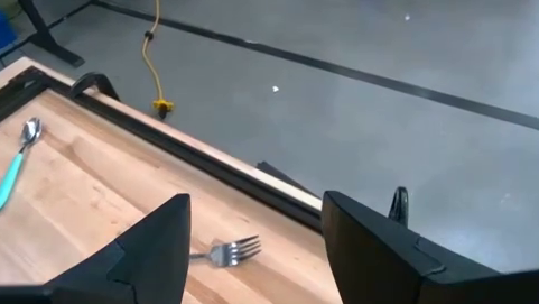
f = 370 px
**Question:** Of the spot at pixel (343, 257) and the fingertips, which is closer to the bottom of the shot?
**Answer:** the spot at pixel (343, 257)

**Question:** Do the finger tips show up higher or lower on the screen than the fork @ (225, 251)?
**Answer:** higher

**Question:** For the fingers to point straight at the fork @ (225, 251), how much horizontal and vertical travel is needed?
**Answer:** 0.5 cm to the left / 21.6 cm down

